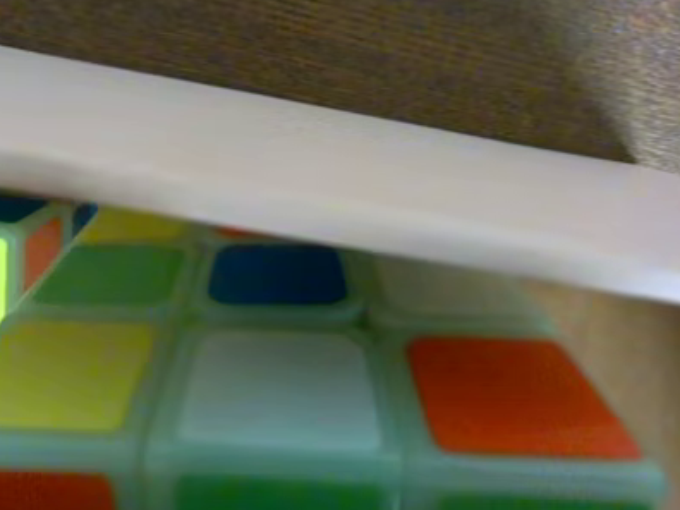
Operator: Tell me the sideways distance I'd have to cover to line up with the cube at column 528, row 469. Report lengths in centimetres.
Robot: right by 2.5cm
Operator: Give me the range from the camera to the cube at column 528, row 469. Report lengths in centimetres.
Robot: 5.1cm
